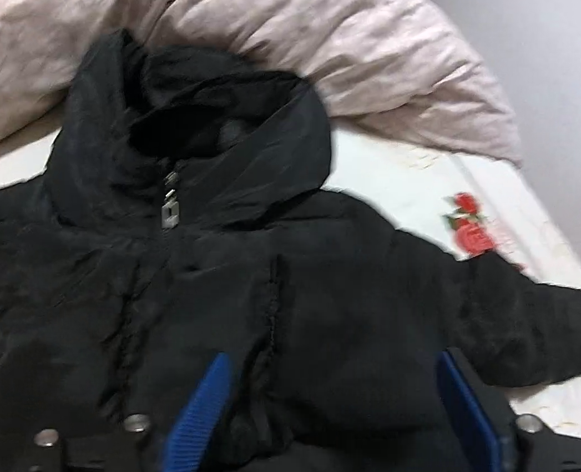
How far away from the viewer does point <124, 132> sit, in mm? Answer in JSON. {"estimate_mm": 253}
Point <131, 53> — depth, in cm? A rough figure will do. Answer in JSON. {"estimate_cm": 31}
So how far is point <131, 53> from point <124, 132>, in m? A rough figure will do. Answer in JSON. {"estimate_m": 0.13}
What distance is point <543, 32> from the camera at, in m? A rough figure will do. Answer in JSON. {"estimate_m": 0.95}
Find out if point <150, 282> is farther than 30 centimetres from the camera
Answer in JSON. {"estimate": false}
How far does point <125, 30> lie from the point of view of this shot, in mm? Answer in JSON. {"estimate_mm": 290}
